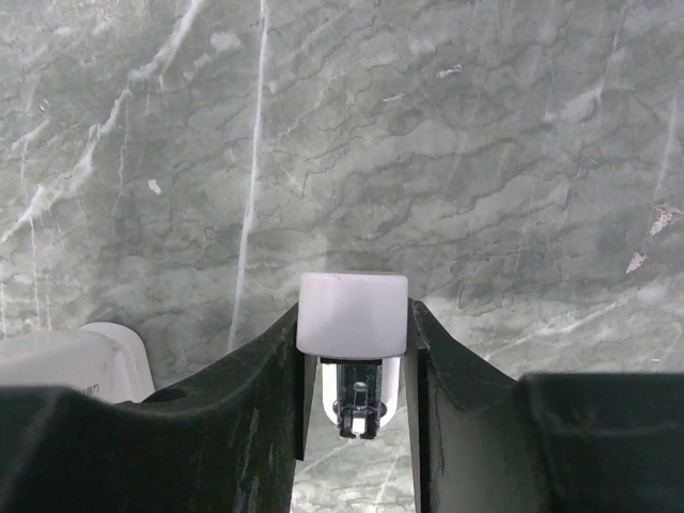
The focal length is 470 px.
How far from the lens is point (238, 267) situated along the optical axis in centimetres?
17.0

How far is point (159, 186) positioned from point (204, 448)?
0.12 metres

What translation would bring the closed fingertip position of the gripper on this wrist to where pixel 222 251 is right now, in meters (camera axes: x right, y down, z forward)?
(-0.049, -0.020, 0.019)

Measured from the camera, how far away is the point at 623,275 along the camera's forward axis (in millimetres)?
144

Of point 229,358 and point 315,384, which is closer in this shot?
point 229,358

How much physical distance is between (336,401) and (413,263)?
5.7cm

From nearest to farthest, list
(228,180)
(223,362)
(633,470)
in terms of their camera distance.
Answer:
(633,470) → (223,362) → (228,180)

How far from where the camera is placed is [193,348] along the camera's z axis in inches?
7.37

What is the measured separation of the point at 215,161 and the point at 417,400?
3.89 inches

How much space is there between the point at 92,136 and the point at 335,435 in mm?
142

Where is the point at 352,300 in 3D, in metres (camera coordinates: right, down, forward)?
(0.003, 0.013, 0.139)

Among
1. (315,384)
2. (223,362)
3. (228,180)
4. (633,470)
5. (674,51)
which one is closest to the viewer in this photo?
(633,470)

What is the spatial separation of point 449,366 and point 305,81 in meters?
0.10

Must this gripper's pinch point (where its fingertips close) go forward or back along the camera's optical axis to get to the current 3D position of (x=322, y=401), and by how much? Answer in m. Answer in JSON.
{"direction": "forward", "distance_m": 0.036}

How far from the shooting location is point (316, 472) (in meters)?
0.20

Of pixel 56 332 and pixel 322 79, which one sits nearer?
pixel 322 79

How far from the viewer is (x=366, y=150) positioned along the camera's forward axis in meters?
0.14

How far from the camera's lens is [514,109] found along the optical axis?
132 mm

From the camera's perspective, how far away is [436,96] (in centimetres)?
13.5

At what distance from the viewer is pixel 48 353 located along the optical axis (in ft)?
0.48

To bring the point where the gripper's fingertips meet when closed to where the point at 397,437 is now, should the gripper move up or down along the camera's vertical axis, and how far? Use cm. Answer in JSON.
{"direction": "down", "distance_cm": 5.5}

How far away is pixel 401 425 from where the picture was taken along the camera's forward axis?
0.599ft

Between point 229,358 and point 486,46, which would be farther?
point 486,46

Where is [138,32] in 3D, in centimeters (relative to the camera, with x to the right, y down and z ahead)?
(-6.2, -6.8, 14.5)

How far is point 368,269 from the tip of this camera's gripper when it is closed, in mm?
18

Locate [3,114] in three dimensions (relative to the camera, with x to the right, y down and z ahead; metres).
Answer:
(-0.114, -0.048, 0.165)

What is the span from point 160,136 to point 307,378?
0.302ft
